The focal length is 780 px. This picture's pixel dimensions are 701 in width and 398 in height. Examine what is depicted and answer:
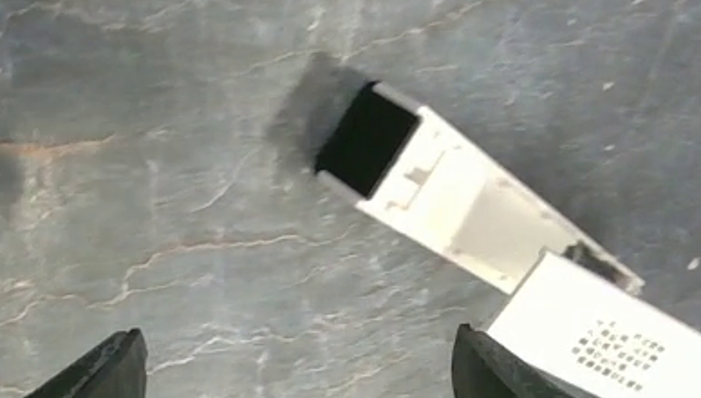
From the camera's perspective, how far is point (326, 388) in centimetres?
24.9

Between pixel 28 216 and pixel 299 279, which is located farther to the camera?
pixel 299 279

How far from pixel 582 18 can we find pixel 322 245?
105 millimetres

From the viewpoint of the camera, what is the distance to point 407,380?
10.73 inches

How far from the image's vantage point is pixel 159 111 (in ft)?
0.572

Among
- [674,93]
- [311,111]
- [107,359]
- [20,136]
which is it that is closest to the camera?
[107,359]

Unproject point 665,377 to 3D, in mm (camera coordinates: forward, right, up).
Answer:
(208, 84, -48)

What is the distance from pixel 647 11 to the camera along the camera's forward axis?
10.24 inches

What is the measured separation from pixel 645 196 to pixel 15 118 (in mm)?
240

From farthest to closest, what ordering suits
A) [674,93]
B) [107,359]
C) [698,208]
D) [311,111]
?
[698,208], [674,93], [311,111], [107,359]

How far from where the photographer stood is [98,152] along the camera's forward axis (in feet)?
0.557

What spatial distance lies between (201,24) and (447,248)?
0.301ft

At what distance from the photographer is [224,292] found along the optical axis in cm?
20.8

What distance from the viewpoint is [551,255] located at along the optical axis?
0.614 feet

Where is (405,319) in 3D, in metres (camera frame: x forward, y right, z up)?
(0.257, 0.018, -0.040)

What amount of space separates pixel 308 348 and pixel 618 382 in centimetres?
8.9

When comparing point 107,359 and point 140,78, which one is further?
point 140,78

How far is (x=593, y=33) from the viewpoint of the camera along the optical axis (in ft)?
0.817

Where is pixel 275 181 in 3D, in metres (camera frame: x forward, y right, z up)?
(0.202, -0.020, 0.004)

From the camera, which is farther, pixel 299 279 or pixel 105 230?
pixel 299 279

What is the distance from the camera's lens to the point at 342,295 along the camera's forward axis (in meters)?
0.235

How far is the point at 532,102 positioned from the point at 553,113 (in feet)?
0.042

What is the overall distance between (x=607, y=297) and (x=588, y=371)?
0.022 meters
